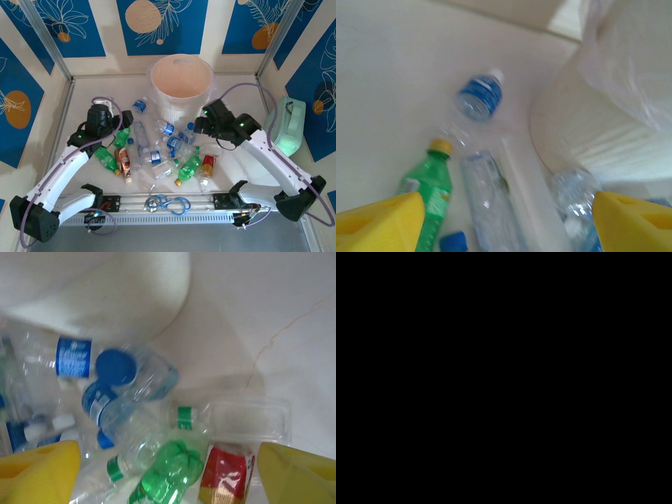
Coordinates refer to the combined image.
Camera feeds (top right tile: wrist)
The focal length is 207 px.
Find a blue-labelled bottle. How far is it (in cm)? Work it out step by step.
Position in the image: (480, 97)
Endpoints: (464, 85), (498, 105)
Span in the image = √((498 − 464)² + (105 − 85)²) = 39 px
Real span ≈ 5.8 cm
Distance from the camera = focal length × real span / span in the image = 207 × 5.8 / 39 = 30.8 cm
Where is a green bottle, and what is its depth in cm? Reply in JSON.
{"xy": [430, 194], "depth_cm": 22.5}
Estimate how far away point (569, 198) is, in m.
0.304
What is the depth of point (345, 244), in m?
0.056
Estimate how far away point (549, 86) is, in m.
0.324
